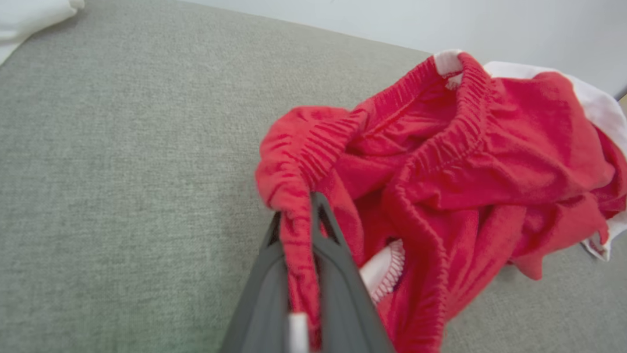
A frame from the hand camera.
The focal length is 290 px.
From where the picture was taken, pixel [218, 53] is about 19.2cm away.
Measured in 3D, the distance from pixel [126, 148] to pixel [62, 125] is 3.2cm.
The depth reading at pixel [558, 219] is 14.0cm.
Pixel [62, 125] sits 12.0cm from the camera.
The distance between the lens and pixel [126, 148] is 12.3cm.
